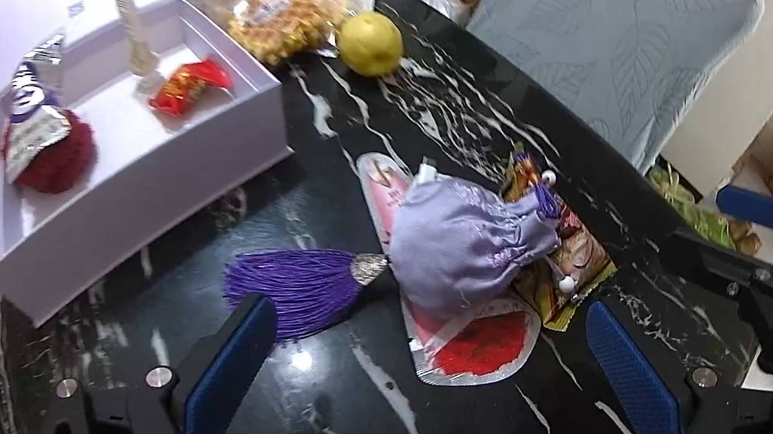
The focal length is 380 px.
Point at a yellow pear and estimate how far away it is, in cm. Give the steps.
Pixel: (369, 44)
Endpoints: (339, 54), (402, 35)
Apparent size = √((402 - 339)² + (54 - 35)²) = 66 px
Real size ≈ 5.3 cm
Distance = focal length · real size / apparent size = 380 · 5.3 / 66 = 30.5 cm
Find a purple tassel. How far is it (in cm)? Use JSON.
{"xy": [301, 288], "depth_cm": 18.0}
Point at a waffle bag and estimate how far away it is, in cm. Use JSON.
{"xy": [289, 16], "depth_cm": 29.3}
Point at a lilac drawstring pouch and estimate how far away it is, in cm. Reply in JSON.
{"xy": [467, 238], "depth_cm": 14.9}
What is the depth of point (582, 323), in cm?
19.6
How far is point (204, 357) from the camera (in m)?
0.073
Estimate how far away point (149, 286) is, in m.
0.167
